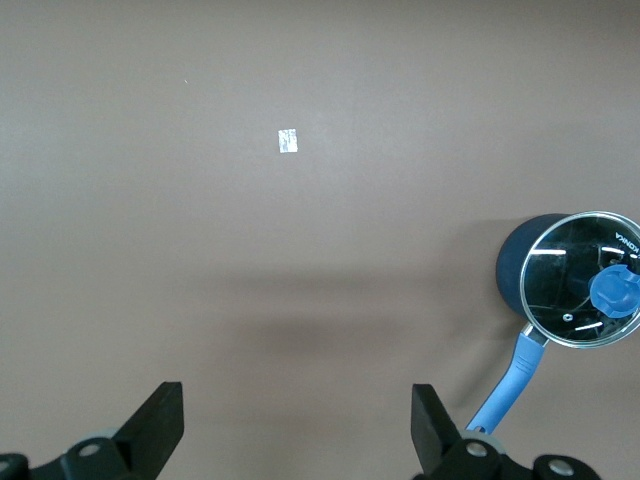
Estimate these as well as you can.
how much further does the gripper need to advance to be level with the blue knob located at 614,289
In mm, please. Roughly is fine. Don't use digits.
Two hundred sixty-three millimetres.
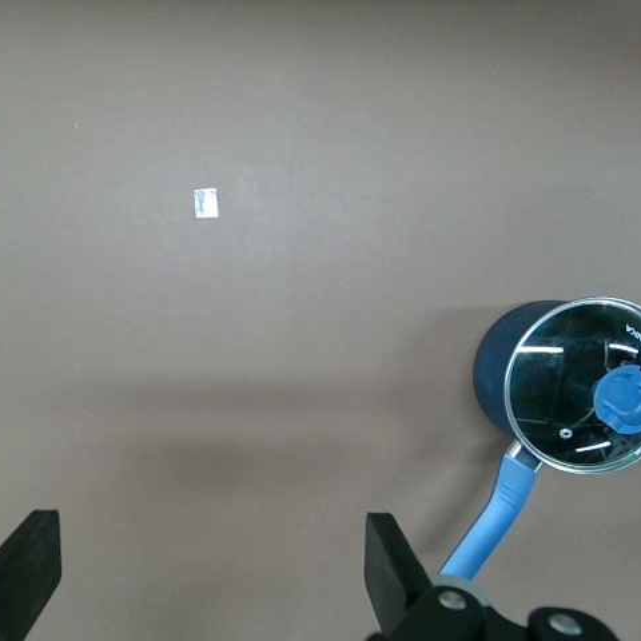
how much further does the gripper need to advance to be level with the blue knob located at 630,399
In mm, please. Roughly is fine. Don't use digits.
Two hundred eighty millimetres.
